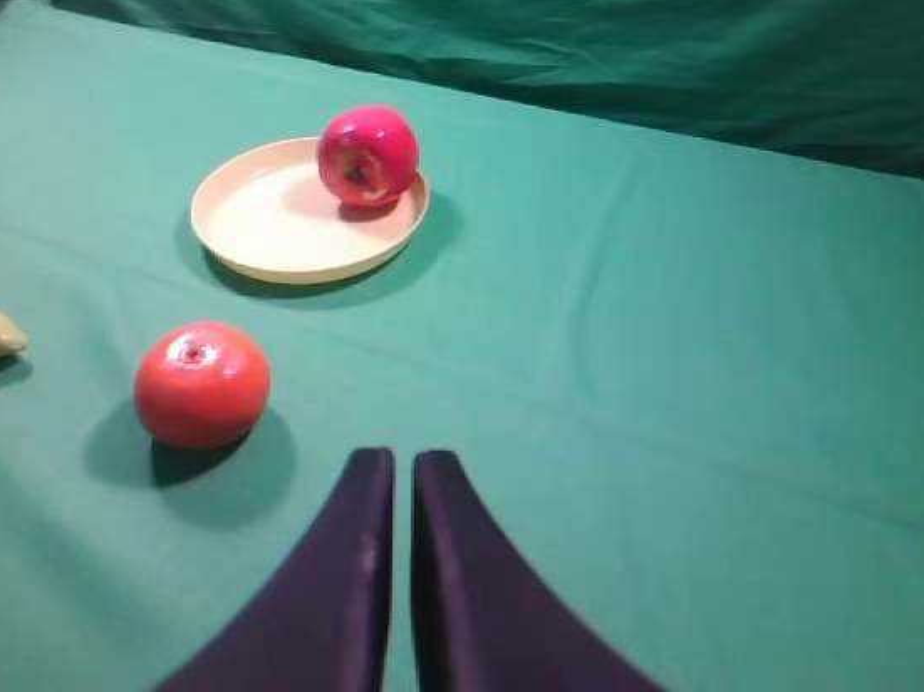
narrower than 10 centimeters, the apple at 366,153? Yep.
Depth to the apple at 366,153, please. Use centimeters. Roughly 62.2 centimeters.
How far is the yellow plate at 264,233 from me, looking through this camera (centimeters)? Roughly 65.2 centimeters.
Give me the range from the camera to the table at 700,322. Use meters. Roughly 0.567 meters.
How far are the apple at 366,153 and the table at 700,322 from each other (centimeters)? Roughly 26.3 centimeters.
